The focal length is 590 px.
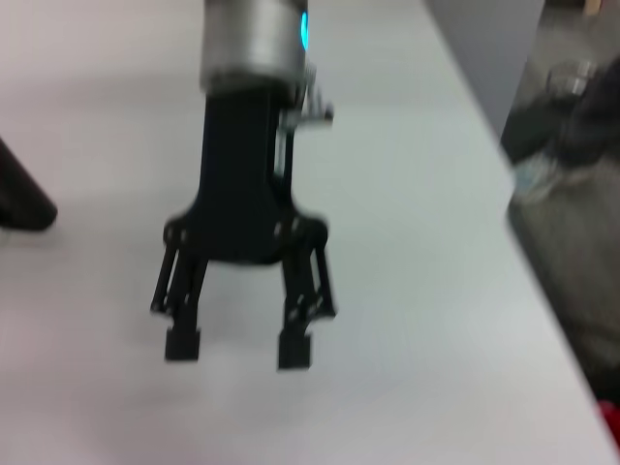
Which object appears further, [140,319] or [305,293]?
[140,319]

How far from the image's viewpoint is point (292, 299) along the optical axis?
0.27 metres

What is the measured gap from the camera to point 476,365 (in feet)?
1.21

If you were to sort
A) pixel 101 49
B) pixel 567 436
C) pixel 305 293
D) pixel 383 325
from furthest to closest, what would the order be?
pixel 101 49 > pixel 383 325 > pixel 567 436 > pixel 305 293

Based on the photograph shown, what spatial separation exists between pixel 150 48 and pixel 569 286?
1.00 m

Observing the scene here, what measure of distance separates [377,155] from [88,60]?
12.33 inches

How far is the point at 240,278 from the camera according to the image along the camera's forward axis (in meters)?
0.42

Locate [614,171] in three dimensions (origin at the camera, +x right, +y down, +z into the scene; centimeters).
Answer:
(76.6, -15.9, 146.9)

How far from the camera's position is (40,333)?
0.39 meters

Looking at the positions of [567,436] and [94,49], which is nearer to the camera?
[567,436]

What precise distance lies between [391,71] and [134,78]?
0.825ft

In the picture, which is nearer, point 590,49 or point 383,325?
point 383,325

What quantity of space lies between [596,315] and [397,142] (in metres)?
0.88

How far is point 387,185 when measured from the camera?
0.48 m

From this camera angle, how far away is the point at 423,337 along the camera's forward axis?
383mm

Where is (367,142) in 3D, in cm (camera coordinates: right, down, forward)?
(5.5, -8.1, 51.2)

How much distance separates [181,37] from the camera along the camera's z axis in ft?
2.05

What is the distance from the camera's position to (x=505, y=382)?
363 mm

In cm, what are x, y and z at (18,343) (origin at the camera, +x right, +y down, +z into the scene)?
(-18.3, 6.9, 38.2)

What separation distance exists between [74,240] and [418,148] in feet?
0.94

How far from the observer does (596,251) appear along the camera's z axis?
1310 millimetres

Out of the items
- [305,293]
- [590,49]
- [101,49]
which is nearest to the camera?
[305,293]

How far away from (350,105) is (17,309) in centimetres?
32.6
